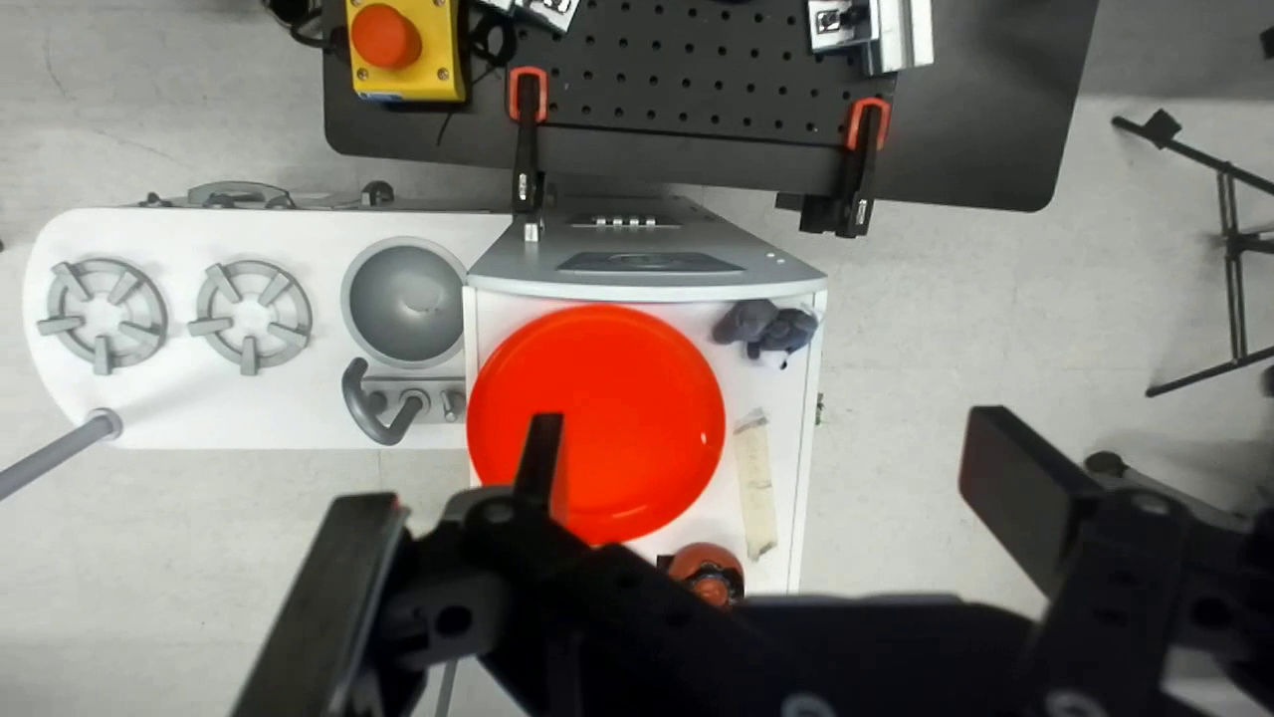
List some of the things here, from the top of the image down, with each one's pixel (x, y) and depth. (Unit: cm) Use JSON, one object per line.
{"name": "black orange clamp", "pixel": [528, 86], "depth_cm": 54.4}
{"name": "black orange clamp", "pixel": [847, 213], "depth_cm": 56.8}
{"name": "white toy kitchen stove", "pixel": [234, 320], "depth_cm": 85.8}
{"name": "red plate", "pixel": [642, 408], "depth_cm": 52.8}

